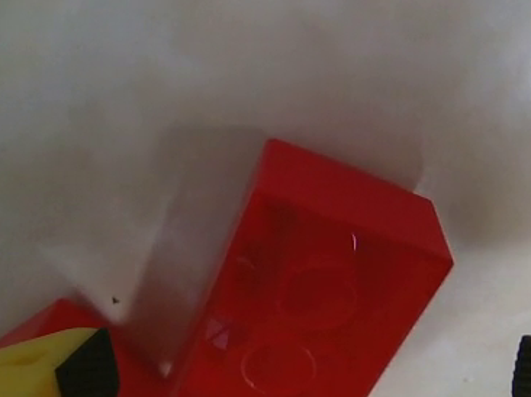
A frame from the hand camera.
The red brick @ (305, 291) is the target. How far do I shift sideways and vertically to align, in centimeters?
0.2 cm left, 1.4 cm up

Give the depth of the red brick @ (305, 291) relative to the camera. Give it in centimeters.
~8.8 cm

